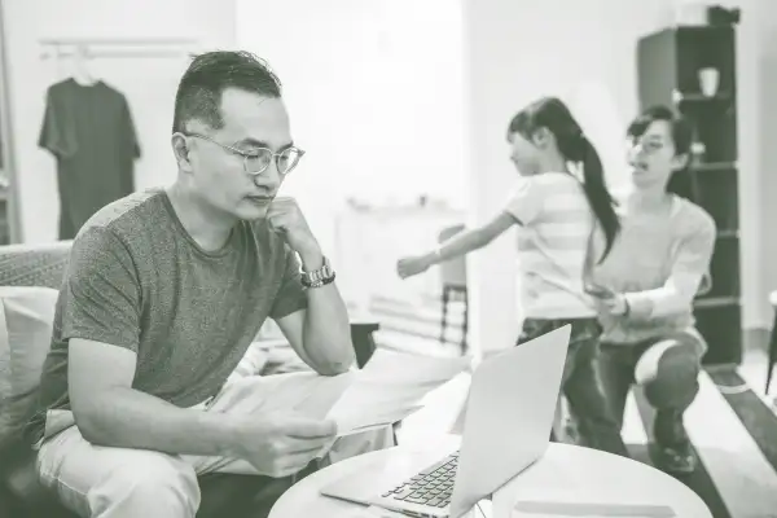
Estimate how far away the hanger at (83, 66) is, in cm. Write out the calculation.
Endpoints: (80, 44), (88, 84)
Physical size ≈ 21.4 cm
Size in the image = √((88 - 80)² + (84 - 44)²) = 41 px
Focal length ≈ 810 px
Distance = focal length · physical size / size in the image = 810 · 21.4 / 41 = 422.8 cm
